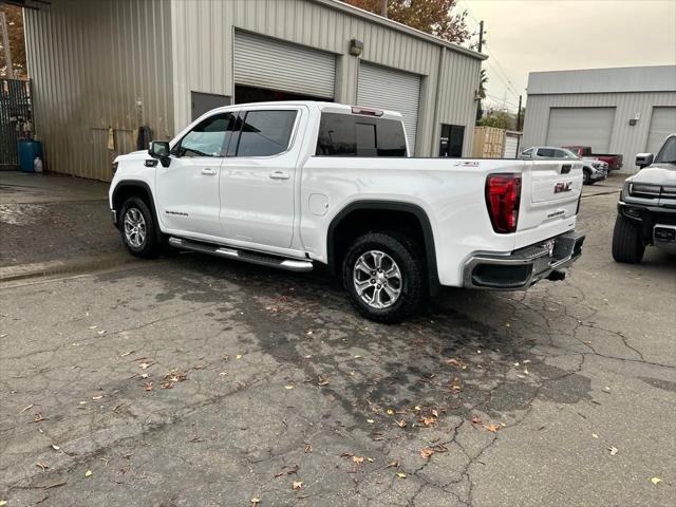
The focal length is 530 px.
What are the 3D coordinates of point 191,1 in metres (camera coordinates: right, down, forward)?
(-2.92, -5.02, 10.48)

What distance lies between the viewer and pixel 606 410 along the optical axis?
137 inches

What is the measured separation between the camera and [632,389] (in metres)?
3.82

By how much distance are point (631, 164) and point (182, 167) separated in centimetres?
3303

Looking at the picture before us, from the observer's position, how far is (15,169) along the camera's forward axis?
14781 millimetres

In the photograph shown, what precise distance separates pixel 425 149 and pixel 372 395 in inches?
609

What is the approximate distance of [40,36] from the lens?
1391 cm

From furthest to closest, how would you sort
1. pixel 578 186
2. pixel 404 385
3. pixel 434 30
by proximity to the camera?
pixel 434 30
pixel 578 186
pixel 404 385

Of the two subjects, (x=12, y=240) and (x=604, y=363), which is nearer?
(x=604, y=363)

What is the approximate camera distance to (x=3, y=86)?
14422mm

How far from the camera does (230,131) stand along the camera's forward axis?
579 cm

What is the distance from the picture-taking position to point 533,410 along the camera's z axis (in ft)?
11.3

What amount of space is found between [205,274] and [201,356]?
2.45 metres

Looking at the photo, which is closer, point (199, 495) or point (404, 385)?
point (199, 495)

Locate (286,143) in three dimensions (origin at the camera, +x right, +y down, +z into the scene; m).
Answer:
(-0.51, -1.10, 5.25)

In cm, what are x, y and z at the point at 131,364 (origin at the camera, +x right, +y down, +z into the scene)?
(-150, 81, 383)

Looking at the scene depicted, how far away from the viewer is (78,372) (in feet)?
12.1

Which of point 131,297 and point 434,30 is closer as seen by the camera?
point 131,297

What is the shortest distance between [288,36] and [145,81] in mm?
3551

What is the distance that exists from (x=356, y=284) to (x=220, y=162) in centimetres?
213

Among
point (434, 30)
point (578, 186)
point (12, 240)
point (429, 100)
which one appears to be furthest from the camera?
point (434, 30)

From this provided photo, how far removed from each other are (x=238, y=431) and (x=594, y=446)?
207 centimetres

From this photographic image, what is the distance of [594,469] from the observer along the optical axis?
2830mm
